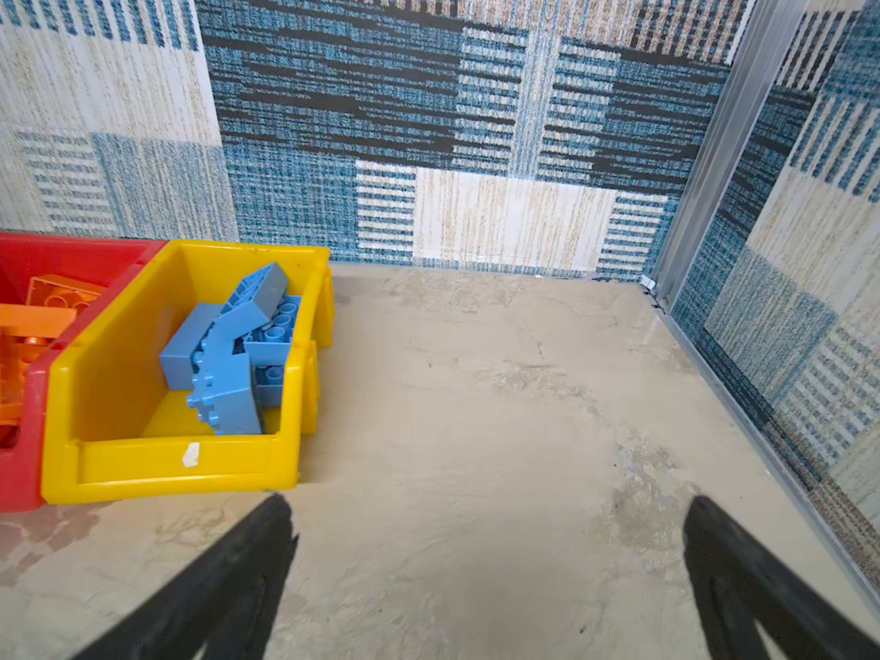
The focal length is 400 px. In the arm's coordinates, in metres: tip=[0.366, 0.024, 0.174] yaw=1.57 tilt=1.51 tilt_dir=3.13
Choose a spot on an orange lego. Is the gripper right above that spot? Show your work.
Orange lego: at (29, 322)
Where the gripper would land: below the picture
Offset right in the picture: about -0.300 m
Offset up in the picture: about 0.163 m
Picture right, in the arm's axes = (cos(yaw), sin(yaw)) = (cos(1.57), sin(1.57)) = (0.001, 1.000)
Picture up, in the arm's axes = (-sin(yaw), cos(yaw)) = (-1.000, 0.001)
Move = offset right * picture right + offset up * picture up = -0.300 * (0.001, 1.000) + 0.163 * (-1.000, 0.001) = (-0.163, -0.300) m
New position = tip + move = (0.366, 0.024) + (-0.163, -0.300) = (0.203, -0.276) m
Distance to move = sqrt((-0.163)^2 + (-0.300)^2) = 0.341 m
Lined up (within 0.02 m)? 0.341 >= 0.02, so no
